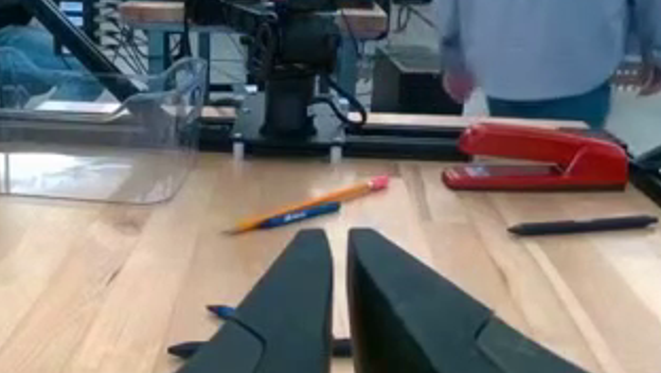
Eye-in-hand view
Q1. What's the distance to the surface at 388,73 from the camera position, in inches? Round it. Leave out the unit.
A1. 111

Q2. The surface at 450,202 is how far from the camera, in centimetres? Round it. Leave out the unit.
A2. 67

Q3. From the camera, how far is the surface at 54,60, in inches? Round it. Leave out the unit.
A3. 31

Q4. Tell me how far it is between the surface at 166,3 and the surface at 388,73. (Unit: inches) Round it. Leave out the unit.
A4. 42

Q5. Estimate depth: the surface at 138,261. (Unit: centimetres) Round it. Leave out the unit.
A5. 52

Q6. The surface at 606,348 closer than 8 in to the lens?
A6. nope

